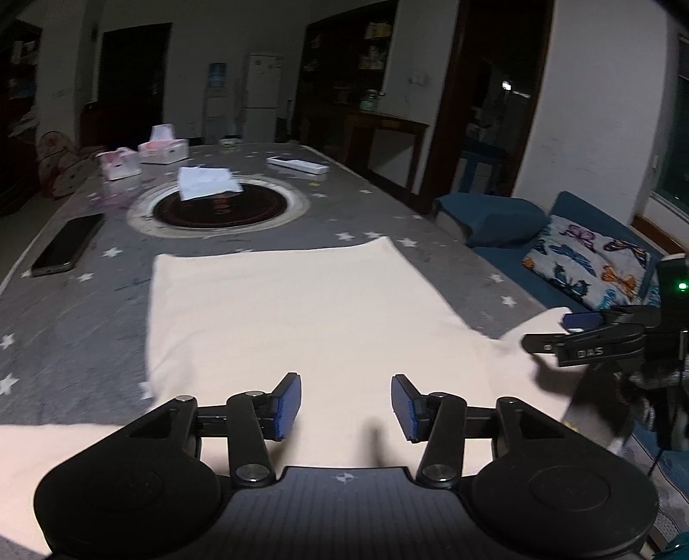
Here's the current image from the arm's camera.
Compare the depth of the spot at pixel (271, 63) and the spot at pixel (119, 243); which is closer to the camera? The spot at pixel (119, 243)
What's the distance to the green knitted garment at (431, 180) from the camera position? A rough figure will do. I can't tell, because I don't see any green knitted garment.
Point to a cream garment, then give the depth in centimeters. (280, 310), 28 centimeters
